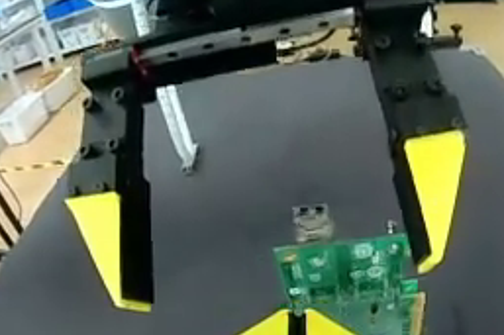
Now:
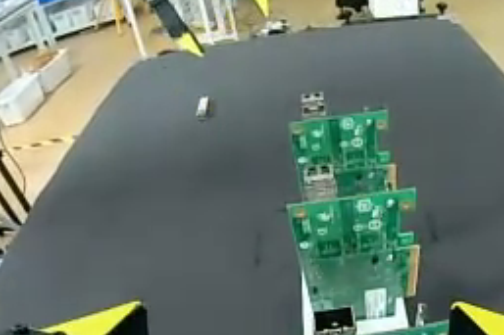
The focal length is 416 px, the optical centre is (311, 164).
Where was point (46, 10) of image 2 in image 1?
[53, 26]
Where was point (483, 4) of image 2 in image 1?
[497, 25]
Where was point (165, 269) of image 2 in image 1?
out of view
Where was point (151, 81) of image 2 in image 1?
hidden
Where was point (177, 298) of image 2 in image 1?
out of view
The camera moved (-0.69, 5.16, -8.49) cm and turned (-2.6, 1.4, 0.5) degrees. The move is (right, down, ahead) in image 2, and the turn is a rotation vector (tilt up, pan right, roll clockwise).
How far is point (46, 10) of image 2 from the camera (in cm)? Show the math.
Same point in image 1: (53, 26)
Lens distortion: too large to triangulate
Estimated depth: about 386.6 cm
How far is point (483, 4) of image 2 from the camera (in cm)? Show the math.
Same point in image 1: (497, 25)
Lens distortion: too large to triangulate
Estimated depth: about 285.0 cm
